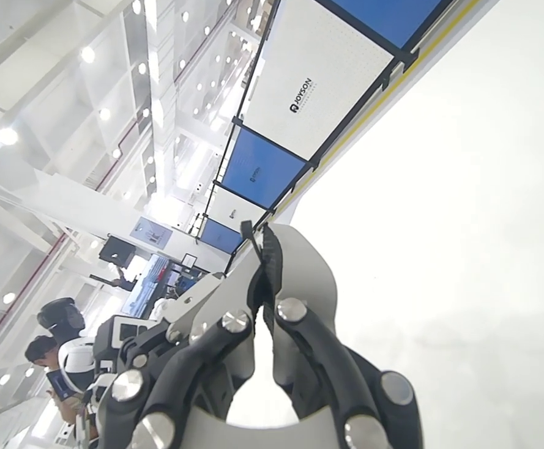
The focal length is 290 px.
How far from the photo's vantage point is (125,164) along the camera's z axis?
712.5 centimetres

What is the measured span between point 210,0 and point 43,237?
7.263m

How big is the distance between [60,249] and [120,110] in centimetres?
359.6

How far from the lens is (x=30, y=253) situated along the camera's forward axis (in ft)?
20.097

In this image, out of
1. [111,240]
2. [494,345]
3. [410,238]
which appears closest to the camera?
[494,345]

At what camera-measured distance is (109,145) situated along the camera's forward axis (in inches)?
272.27

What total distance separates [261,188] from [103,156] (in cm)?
511.0

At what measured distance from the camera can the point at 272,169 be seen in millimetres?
3577

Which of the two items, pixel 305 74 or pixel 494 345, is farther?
pixel 305 74

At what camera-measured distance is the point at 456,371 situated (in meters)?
0.163

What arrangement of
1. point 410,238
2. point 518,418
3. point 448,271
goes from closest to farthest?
point 518,418, point 448,271, point 410,238

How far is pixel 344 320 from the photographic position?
292mm

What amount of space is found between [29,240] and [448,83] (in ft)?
25.442

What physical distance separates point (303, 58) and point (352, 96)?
528 mm

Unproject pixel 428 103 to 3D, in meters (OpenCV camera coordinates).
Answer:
(0.189, -0.143, 0.346)

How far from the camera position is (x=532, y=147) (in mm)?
194

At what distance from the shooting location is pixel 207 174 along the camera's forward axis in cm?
732.2

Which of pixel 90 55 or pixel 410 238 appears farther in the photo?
pixel 90 55

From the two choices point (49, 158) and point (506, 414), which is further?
point (49, 158)

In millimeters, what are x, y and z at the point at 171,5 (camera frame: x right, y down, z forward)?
(-2265, -4964, 6703)

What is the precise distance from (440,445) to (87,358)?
161.3 centimetres

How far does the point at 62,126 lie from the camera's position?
5742 millimetres

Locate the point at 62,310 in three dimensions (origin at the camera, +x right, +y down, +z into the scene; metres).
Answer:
(-1.160, 0.481, 1.474)
